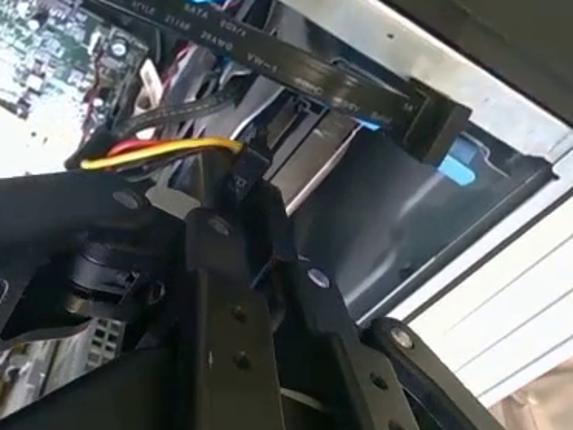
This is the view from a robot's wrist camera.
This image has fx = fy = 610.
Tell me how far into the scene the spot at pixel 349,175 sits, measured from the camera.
25.0 cm

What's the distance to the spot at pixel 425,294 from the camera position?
18.8 cm

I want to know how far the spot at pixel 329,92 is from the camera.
11.6 cm

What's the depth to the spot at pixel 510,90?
14.4 cm

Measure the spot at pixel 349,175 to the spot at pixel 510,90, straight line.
11.0 cm

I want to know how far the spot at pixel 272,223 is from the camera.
13.4 cm

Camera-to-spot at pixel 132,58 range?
29.3 cm

